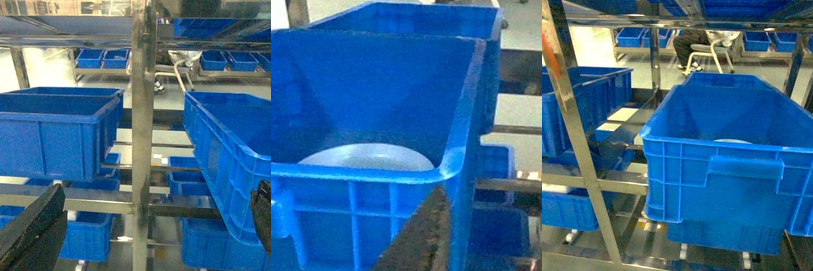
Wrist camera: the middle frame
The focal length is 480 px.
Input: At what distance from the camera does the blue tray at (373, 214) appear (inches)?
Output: Its depth is about 12.6in.
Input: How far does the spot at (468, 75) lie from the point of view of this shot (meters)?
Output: Looks like 0.514m.
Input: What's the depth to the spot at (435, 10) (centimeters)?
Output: 113.6cm.
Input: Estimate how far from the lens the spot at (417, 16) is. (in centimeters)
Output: 114.5cm from the camera.
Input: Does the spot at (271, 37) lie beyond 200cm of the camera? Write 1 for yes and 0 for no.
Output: 0
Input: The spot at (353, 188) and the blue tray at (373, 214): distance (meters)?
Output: Close to 0.023m.
